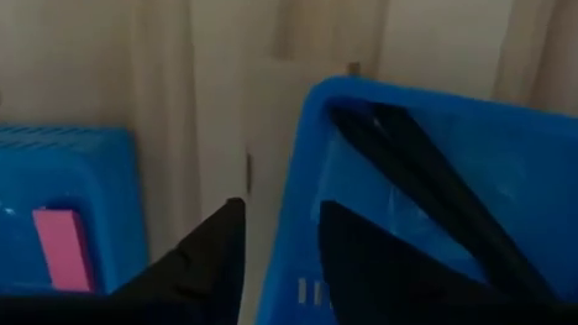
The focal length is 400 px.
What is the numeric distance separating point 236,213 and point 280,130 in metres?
0.072

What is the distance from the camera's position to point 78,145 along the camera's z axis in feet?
0.419

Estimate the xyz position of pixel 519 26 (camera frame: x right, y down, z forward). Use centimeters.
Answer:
(8.1, -4.8, 14.6)

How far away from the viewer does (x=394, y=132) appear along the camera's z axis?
0.153 metres

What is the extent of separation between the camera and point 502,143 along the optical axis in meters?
0.161

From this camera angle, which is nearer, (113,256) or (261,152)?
(113,256)

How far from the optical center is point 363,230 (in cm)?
8.6

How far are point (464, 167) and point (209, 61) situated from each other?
0.109m

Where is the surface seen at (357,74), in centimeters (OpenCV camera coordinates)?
(2.6, -3.3, 15.3)

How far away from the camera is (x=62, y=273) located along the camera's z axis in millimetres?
184

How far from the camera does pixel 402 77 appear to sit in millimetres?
154

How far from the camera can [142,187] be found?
174 millimetres

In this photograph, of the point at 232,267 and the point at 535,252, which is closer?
the point at 232,267

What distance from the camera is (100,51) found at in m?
0.150

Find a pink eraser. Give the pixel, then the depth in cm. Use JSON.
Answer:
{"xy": [58, 251], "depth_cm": 17.9}

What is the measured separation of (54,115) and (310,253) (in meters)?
0.127

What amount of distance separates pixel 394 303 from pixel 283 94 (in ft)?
0.345

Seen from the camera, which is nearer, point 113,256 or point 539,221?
point 113,256
